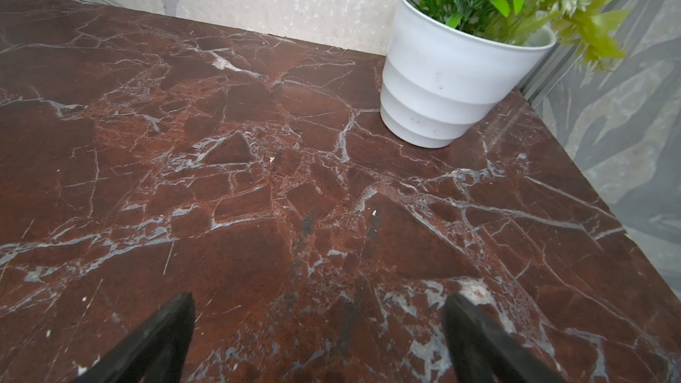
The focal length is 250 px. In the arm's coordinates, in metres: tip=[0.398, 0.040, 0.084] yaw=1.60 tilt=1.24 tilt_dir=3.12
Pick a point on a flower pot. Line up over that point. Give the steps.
Flower pot: pixel (450, 71)
Where the gripper would land: (295, 347)
Offset right in the image ≈ 0.108 m
Offset up in the image ≈ 0.153 m
Image right, in the arm's axes = (cos(yaw), sin(yaw)) = (cos(1.60), sin(1.60)) = (-0.029, 1.000)
Image up, in the arm's axes = (-sin(yaw), cos(yaw)) = (-1.000, -0.029)
Move = offset right · image right + offset up · image up = 0.108 · (-0.029, 1.000) + 0.153 · (-1.000, -0.029) = (-0.156, 0.104) m
Goal = tip + move = (0.398, 0.040) + (-0.156, 0.104) = (0.242, 0.144) m
Length of the move = √((-0.156)² + 0.104²) = 0.187 m
Lined up before the move (within 0.02 m)? 0.187 ≥ 0.02, so no
